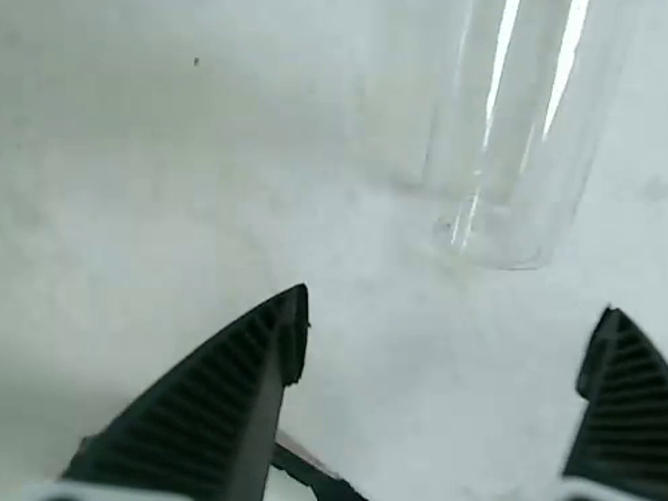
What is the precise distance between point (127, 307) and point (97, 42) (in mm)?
91

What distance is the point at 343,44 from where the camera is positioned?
176 mm

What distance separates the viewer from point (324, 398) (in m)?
0.233

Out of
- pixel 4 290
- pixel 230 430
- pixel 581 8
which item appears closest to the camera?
pixel 230 430

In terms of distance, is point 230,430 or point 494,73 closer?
point 230,430

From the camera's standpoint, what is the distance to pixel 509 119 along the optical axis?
0.597 feet

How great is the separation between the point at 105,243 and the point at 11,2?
7.8cm

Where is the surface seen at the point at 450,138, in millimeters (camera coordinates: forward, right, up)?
(186, 36, 35)

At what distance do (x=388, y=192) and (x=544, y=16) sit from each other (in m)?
0.068

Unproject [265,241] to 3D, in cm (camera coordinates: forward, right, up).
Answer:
(20.5, -2.3, 0.3)

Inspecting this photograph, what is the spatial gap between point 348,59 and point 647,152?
0.314ft

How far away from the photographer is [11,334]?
0.750 ft

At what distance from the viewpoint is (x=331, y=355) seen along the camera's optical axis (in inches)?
8.82

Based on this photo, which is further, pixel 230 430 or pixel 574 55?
pixel 574 55

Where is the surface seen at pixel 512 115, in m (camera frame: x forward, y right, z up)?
(0.181, 0.054, 0.041)

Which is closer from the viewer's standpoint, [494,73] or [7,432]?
[494,73]

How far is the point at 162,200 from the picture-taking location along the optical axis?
202mm

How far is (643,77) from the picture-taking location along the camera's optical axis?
0.173 m

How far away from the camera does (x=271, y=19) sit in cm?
17.5

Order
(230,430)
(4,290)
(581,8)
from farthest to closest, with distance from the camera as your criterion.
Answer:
(4,290) > (581,8) > (230,430)

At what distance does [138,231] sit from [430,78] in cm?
10.8

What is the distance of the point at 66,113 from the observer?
191mm

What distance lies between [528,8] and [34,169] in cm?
16.1
